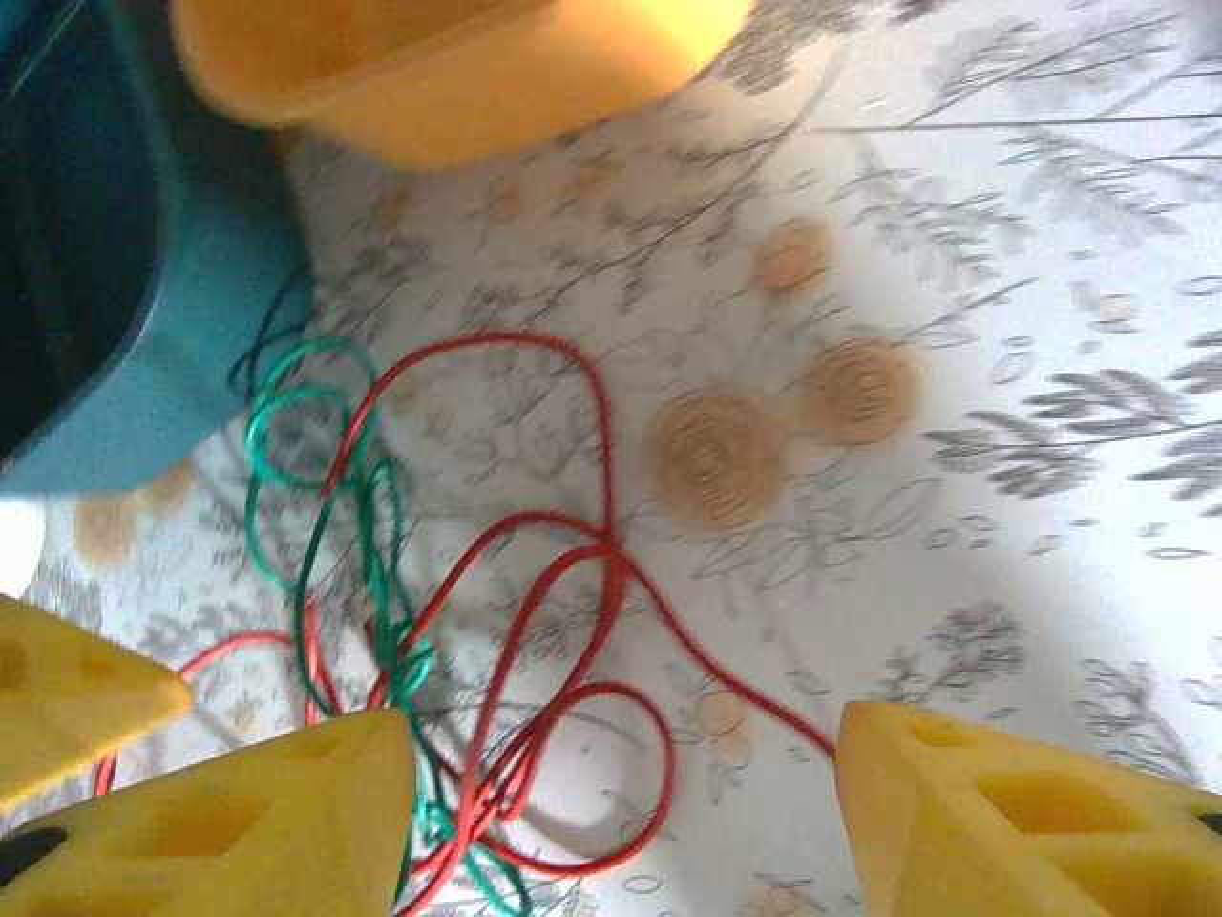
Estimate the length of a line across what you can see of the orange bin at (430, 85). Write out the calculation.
Physical size ≈ 12.8 cm
Opposite edges: (195, 84), (680, 84)
Size in pixels = 680 - 195 = 485 px
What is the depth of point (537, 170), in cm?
22.8
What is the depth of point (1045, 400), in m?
0.17
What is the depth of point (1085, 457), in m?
0.16
